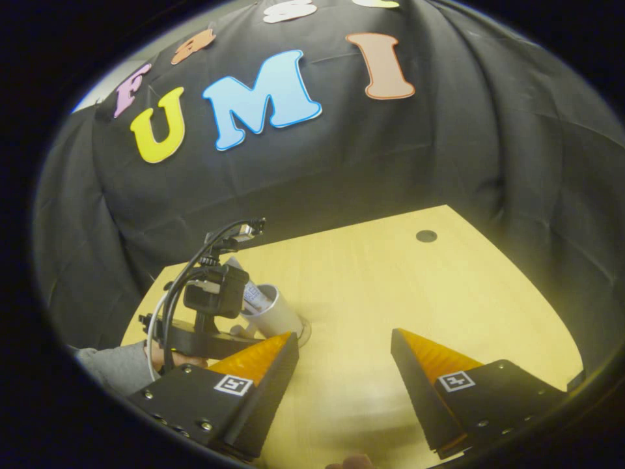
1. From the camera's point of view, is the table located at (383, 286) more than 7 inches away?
yes
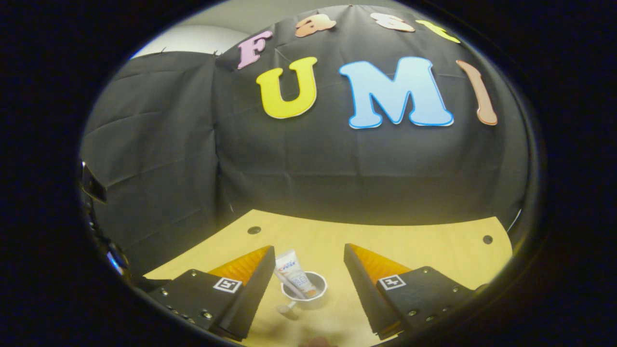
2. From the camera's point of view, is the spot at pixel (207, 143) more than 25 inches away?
yes
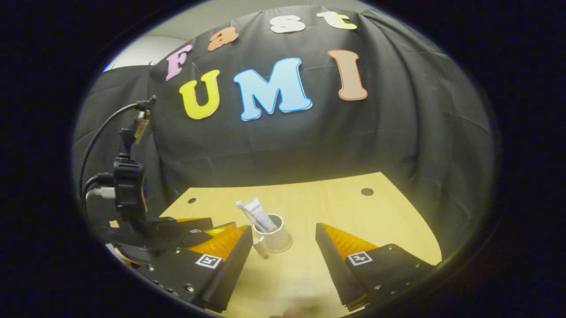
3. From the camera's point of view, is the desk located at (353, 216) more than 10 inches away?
yes
